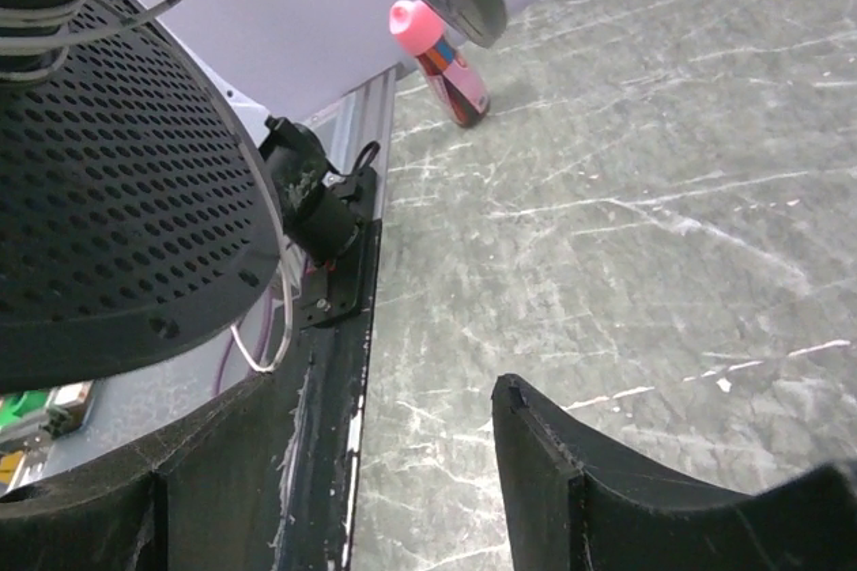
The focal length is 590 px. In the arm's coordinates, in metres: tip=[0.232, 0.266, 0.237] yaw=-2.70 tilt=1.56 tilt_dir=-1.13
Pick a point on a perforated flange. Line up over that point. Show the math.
Perforated flange: at (26, 193)
Spot straight below the gripper: (385, 385)
Error right in the picture ≈ -0.003 m
Error up in the picture ≈ -0.015 m (measured parallel to the ground, though from here the point appears above the landing spot)
Picture right, in the arm's axes = (cos(yaw), sin(yaw)) = (cos(-2.70), sin(-2.70)) = (-0.904, -0.427)
Picture up, in the arm's axes = (-sin(yaw), cos(yaw)) = (0.427, -0.904)
Move = error right · picture right + error up · picture up = -0.003 · (-0.904, -0.427) + (-0.015) · (0.427, -0.904) = (-0.004, 0.015) m
Target = tip + move = (0.232, 0.266) + (-0.004, 0.015) = (0.228, 0.281) m
Length of the move = √((-0.004)² + 0.015²) = 0.016 m
Lined up before the move (within 0.02 m)? 0.016 < 0.02, so yes
